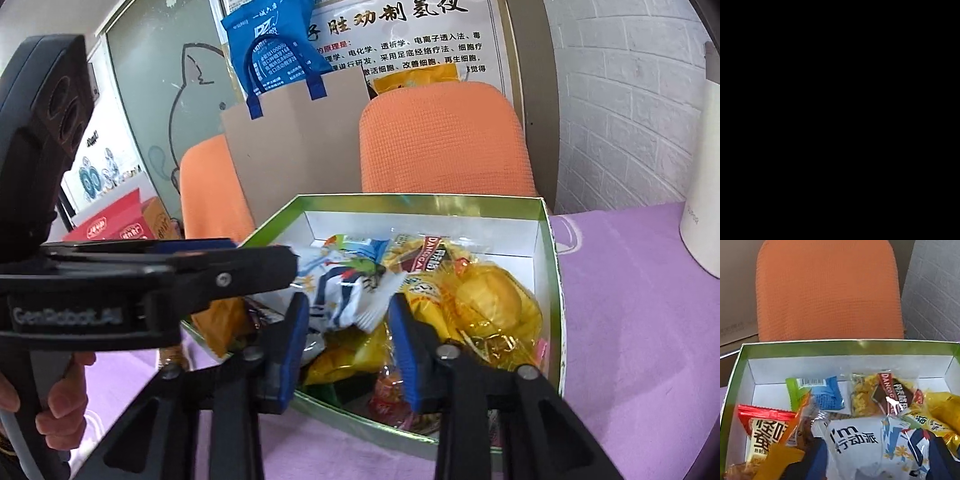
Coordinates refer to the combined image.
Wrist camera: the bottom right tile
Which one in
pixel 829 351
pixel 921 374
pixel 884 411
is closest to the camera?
pixel 884 411

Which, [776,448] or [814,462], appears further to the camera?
[776,448]

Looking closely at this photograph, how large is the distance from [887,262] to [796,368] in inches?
16.15

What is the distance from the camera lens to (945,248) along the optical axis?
0.706 meters

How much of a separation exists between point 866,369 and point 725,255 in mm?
462

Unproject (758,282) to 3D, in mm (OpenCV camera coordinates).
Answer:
(-185, -171, 479)

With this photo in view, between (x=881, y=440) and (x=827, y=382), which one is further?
(x=827, y=382)

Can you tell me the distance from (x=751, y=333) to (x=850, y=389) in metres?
0.466

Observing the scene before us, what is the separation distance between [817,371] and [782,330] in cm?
26.8

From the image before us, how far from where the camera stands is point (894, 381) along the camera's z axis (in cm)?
27.3

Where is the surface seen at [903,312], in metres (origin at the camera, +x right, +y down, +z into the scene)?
(0.291, -0.223, 1.048)

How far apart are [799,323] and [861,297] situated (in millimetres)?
164

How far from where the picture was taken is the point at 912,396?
0.251m

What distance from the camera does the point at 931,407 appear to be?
223 mm

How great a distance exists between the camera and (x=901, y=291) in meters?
1.024

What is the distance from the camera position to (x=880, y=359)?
11.44 inches

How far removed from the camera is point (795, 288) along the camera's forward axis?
50.2cm

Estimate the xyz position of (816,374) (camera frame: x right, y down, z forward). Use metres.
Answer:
(-0.029, 0.018, 0.295)

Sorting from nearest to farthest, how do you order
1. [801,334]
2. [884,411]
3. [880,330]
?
[884,411], [801,334], [880,330]

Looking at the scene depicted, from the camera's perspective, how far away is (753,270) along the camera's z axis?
54.5 centimetres

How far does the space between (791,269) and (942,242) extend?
0.563 meters

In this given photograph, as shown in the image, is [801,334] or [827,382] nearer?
[827,382]

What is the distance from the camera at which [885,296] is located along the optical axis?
0.583m
